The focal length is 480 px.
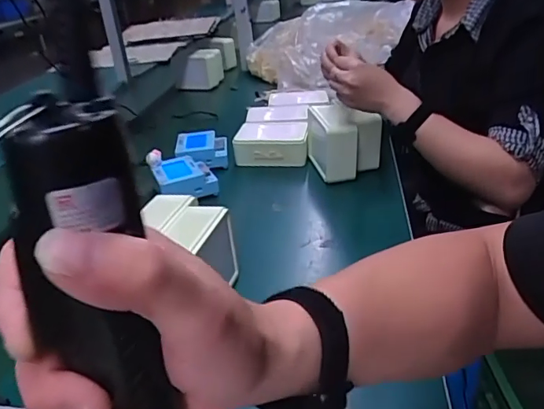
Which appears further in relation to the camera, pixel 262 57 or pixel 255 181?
pixel 262 57

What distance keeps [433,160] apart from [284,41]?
0.929m

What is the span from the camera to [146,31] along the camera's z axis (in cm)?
252.3

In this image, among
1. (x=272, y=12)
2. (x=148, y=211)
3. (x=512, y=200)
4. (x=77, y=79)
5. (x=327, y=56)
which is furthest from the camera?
(x=272, y=12)

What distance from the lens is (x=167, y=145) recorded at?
1.230 m

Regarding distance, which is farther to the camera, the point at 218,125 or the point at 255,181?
the point at 218,125

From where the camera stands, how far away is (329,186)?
2.742 ft

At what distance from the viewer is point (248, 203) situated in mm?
804

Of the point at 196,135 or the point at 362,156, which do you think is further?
the point at 196,135

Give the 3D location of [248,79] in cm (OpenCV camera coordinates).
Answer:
(-7.0, -37.4, 145.1)

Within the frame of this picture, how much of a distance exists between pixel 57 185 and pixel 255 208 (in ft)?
2.119

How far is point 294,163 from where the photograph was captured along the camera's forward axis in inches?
35.86

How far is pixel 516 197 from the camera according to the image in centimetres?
70.3

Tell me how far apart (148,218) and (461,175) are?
0.463 meters

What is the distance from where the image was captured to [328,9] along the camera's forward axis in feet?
4.567

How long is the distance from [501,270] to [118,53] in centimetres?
161.3

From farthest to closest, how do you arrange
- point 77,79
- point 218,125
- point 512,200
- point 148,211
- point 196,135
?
point 218,125 > point 196,135 > point 512,200 > point 148,211 > point 77,79

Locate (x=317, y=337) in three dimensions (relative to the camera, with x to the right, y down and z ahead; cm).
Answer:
(2.2, 6.5, 23.5)

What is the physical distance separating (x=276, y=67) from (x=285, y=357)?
1.281 metres

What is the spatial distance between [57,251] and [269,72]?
1.358m

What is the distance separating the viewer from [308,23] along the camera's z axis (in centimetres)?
139.5

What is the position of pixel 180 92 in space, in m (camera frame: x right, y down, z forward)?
(-0.284, -0.348, 1.502)

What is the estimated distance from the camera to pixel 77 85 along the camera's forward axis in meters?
0.151
